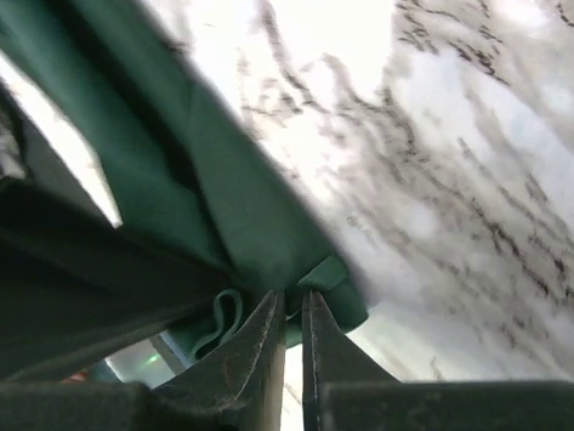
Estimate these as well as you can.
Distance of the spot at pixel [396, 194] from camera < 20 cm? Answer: Yep
